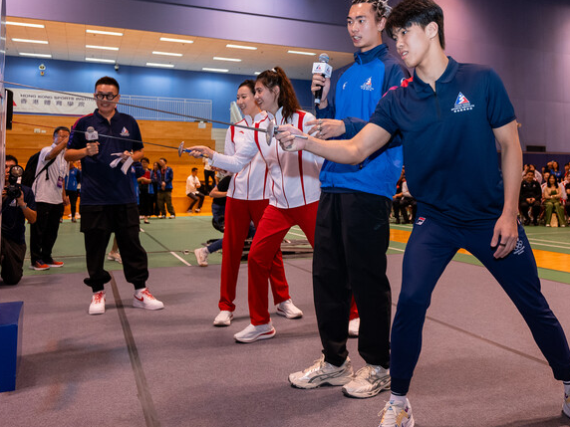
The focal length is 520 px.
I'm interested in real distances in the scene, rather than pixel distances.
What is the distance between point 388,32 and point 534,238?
873 cm

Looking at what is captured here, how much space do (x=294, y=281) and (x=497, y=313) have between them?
207 centimetres

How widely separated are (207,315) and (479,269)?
3389mm

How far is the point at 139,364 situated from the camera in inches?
113

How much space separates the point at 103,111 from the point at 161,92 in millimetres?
18514

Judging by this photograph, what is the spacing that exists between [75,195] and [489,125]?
12.0 metres

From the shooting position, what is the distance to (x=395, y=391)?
2.01 meters

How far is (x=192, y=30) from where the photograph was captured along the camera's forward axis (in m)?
14.7

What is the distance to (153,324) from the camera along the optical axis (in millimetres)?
3693

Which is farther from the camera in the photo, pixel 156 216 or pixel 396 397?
pixel 156 216

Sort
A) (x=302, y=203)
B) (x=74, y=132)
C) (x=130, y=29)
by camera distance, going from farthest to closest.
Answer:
1. (x=130, y=29)
2. (x=74, y=132)
3. (x=302, y=203)

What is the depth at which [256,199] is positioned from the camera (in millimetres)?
3762

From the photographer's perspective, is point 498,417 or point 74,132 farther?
point 74,132

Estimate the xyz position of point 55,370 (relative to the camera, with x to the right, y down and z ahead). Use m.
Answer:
(-1.22, 0.83, 2.77)

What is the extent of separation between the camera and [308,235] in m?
3.37

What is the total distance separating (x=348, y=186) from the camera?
2457mm

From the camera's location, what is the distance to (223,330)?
11.7 ft

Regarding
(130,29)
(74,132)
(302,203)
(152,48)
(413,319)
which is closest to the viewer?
(413,319)

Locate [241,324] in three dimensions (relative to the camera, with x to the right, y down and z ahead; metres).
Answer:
(-0.31, 0.80, 3.74)

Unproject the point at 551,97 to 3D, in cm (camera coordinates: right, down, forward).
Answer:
(948, -415, 1830)

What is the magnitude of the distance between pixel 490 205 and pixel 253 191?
2.05m

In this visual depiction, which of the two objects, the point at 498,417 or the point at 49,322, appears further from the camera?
the point at 49,322

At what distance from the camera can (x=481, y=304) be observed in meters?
4.17
